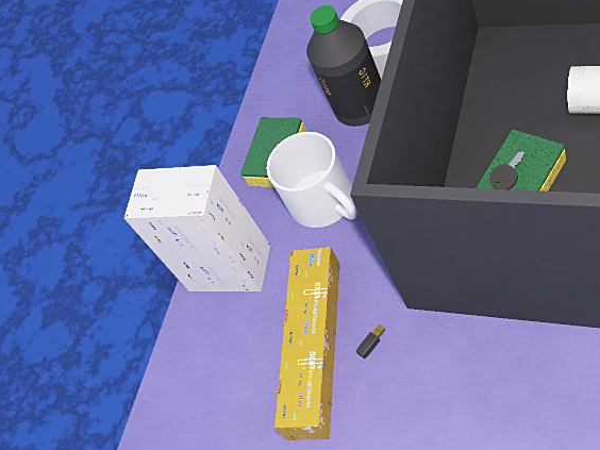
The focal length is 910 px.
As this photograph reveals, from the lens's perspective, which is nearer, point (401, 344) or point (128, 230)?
point (401, 344)

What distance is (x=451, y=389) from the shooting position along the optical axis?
0.902 m

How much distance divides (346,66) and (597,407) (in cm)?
44.9

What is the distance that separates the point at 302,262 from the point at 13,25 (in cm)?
198.6

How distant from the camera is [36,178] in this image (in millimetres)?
2285

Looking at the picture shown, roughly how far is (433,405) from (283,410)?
5.79 inches

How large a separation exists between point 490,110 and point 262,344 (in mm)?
377

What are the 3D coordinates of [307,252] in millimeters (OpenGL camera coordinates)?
(9, -30, -995)

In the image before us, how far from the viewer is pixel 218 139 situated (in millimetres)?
2151

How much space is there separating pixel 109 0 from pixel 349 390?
6.317ft

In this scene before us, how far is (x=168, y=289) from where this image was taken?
1.965 metres

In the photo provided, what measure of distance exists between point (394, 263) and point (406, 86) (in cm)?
17.0

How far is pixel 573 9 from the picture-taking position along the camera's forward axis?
1.068 metres

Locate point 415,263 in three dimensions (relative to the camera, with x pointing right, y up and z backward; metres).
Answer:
(0.109, -0.036, -0.869)

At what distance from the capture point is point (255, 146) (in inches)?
43.91

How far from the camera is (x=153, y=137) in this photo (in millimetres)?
2226

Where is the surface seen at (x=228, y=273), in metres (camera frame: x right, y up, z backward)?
(-0.080, -0.054, -1.008)

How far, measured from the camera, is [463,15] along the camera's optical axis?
1062 mm

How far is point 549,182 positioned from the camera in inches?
38.35

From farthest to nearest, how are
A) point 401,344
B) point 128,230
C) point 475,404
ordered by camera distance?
point 128,230
point 401,344
point 475,404

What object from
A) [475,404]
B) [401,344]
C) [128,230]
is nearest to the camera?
[475,404]

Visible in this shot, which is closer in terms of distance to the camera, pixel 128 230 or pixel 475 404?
pixel 475 404
